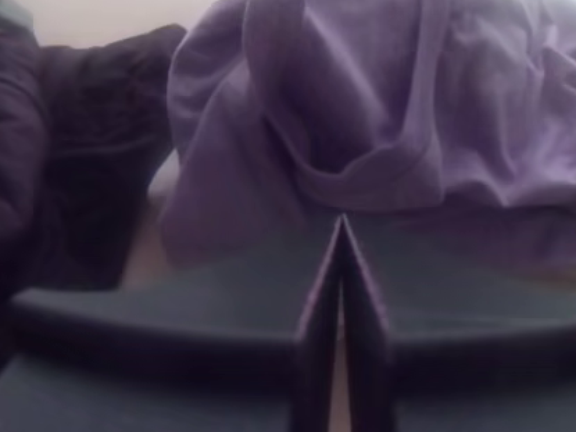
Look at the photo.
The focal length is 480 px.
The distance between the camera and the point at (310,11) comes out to 15.3 cm.
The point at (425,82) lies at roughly 17.4 cm from the camera.
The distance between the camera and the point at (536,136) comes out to 20.0 cm.
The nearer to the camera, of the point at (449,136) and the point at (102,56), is the point at (449,136).
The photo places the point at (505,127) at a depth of 19.3 cm.
